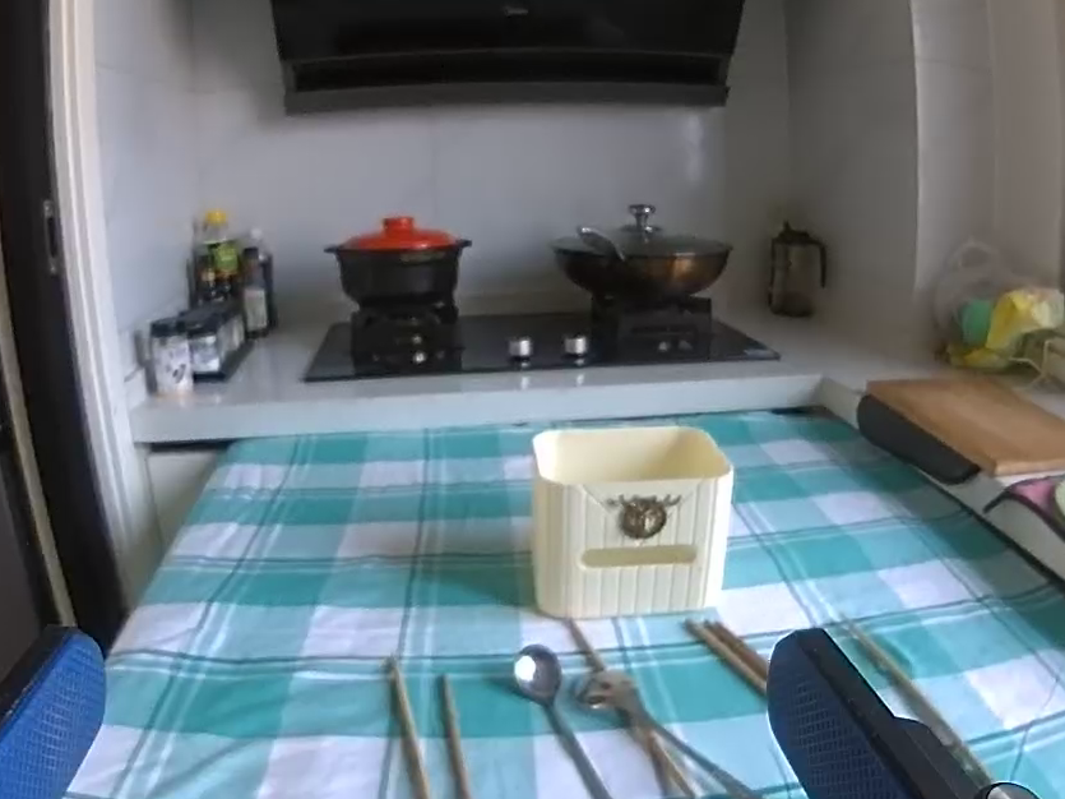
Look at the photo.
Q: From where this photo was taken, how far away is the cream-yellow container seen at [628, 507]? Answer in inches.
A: 23.7
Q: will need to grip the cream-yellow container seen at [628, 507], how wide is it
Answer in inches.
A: 6.4
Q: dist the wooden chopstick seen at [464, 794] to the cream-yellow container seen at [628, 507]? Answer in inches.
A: 10.2
